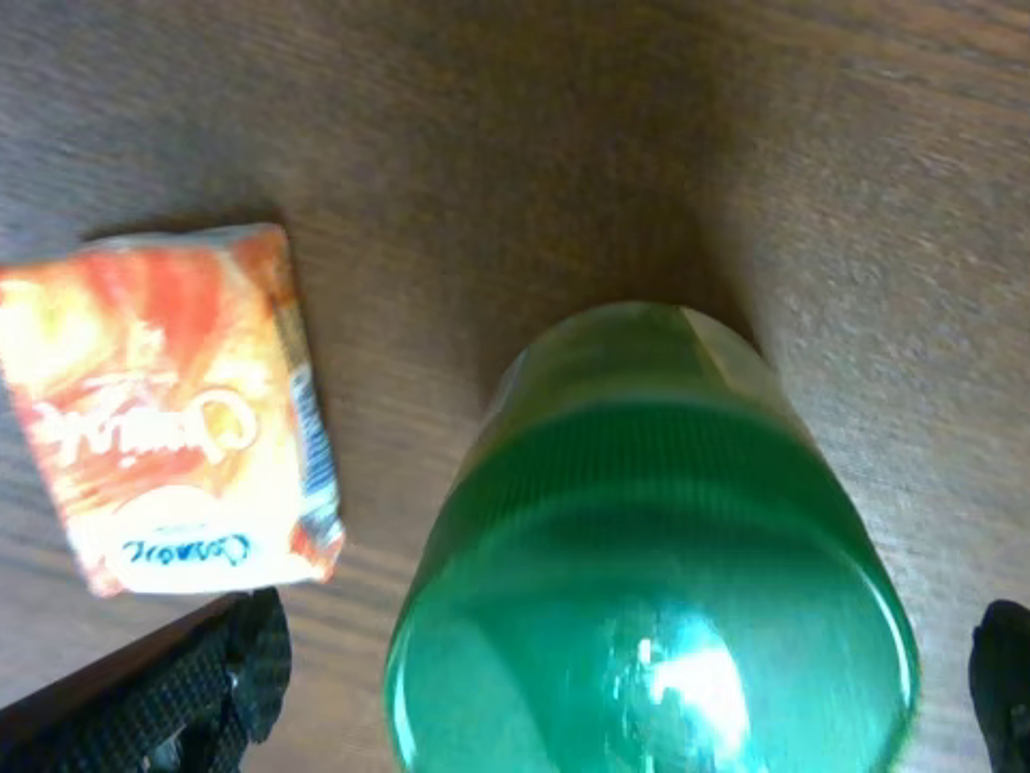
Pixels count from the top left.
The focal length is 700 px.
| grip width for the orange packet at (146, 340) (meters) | 0.06 |
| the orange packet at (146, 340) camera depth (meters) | 0.13 |
